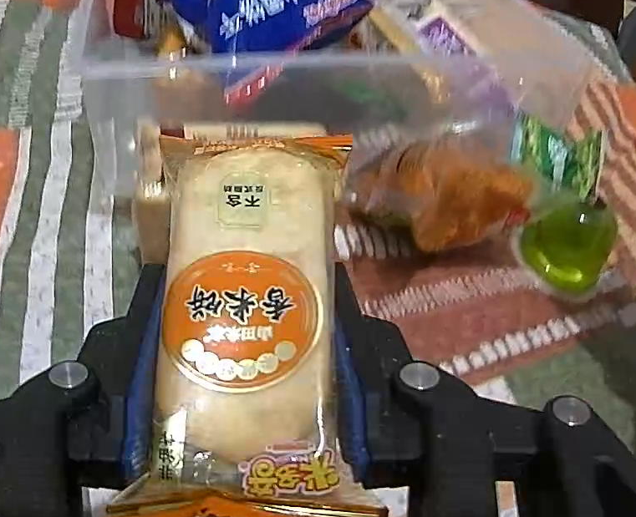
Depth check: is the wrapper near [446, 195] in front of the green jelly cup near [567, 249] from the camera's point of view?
yes
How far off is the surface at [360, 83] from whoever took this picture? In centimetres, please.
20.0
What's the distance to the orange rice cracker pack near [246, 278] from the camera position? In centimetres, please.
10.0
